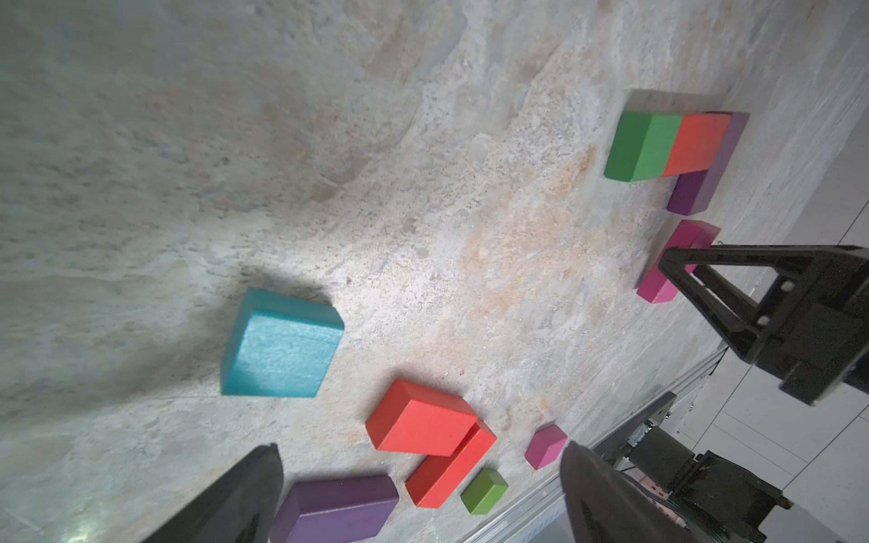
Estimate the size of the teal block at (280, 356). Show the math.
True size ≈ 3.1 cm
Opposite edges: (270, 396), (295, 298)
Apparent size = √((295 - 270)² + (396 - 298)²) = 101 px
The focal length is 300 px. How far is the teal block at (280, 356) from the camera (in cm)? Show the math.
Depth = focal length · true size / apparent size = 300 · 3.1 / 101 = 9.2 cm
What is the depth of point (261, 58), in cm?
7.5
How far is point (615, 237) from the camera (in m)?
0.200
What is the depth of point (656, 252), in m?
0.243
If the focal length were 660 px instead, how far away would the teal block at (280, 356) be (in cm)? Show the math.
Depth = focal length · true size / apparent size = 660 · 3.1 / 101 = 20.3 cm
